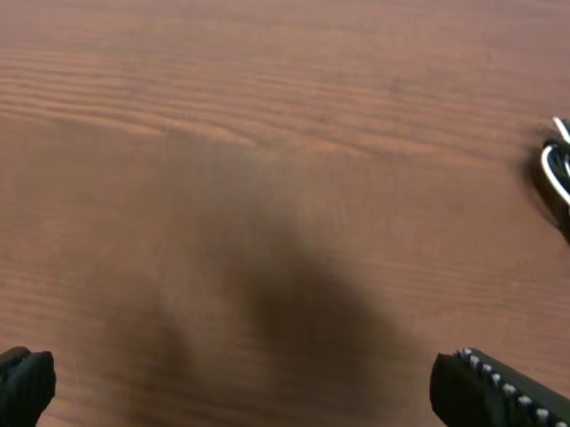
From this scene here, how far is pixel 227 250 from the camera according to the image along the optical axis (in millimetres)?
231

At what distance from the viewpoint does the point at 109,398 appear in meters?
0.182

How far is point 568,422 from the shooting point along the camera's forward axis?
0.067 meters

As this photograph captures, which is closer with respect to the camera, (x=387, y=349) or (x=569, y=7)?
(x=387, y=349)

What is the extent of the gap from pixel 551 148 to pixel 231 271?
0.662 ft

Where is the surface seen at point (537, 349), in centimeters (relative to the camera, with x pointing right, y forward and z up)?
(12.2, 21.5, -6.6)

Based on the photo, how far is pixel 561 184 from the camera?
24.7 centimetres

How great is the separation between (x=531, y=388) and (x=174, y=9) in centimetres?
38.1

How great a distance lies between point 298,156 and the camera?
27.6 cm

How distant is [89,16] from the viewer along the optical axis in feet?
1.156

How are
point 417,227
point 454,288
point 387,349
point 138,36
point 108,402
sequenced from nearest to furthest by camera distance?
point 108,402
point 387,349
point 454,288
point 417,227
point 138,36

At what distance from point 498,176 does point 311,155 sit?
11.8 centimetres

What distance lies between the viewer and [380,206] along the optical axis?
0.258 meters

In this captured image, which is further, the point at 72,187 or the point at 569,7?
the point at 569,7

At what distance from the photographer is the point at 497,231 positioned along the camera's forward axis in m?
0.254

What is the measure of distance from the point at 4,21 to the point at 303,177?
0.967 ft

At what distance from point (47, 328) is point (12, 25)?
28.0cm

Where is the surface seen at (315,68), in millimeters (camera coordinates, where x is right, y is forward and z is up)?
(22, 329, 110)

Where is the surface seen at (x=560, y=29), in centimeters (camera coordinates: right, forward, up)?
(23.2, 38.4, 15.6)

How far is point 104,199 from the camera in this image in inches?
9.62

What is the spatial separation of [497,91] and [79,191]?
0.301 m

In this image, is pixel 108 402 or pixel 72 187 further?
pixel 72 187

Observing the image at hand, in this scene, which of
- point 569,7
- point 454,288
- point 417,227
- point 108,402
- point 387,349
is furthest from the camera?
point 569,7
